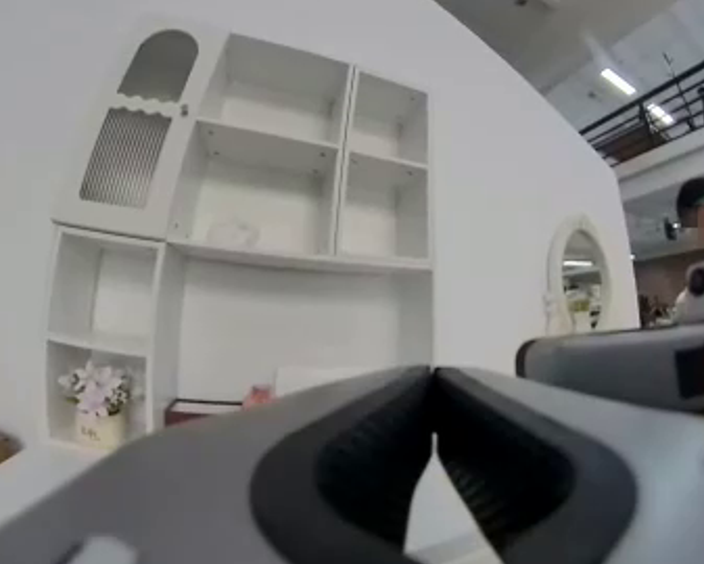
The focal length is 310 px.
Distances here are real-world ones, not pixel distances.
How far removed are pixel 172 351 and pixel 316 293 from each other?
449mm

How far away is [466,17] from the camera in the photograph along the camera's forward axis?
344.0 cm

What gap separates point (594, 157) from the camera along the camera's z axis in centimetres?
163.4

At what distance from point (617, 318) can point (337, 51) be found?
82.81 inches

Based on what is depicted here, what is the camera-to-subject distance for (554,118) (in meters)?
1.541

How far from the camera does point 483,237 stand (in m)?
1.255

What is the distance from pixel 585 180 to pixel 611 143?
3399mm

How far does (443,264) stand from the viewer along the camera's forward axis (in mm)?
1180

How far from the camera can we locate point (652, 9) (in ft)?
6.957

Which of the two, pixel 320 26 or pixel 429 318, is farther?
pixel 320 26

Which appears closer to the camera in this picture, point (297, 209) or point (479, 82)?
point (297, 209)

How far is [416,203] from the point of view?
0.985 meters

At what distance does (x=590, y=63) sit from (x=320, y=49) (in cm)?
534.8

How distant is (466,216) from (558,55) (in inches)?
206.06

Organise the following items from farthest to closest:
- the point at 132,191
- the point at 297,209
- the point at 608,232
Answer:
the point at 608,232 → the point at 297,209 → the point at 132,191

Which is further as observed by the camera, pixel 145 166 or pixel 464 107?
pixel 464 107

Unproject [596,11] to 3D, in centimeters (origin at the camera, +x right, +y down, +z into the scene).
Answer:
(364.4, -406.9, 272.1)

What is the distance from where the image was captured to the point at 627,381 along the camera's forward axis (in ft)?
0.298

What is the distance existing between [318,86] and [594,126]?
4.731 meters

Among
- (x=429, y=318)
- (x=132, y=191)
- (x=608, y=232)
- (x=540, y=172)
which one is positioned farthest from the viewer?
(x=608, y=232)

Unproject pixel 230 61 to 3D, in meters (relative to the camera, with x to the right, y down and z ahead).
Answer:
(-0.438, -0.696, 0.879)

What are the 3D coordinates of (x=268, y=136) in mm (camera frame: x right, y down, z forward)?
(-242, -384, 807)

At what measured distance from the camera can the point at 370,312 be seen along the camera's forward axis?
1090 millimetres
